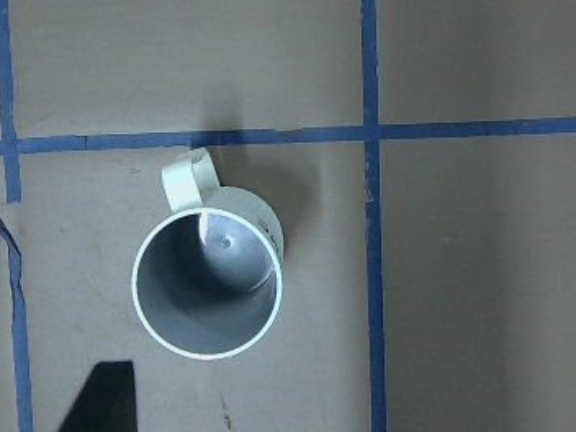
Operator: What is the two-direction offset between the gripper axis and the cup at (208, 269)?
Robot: Go 7.7 centimetres left and 8.9 centimetres down.
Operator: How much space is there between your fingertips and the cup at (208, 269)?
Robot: My estimate: 35.7 centimetres.
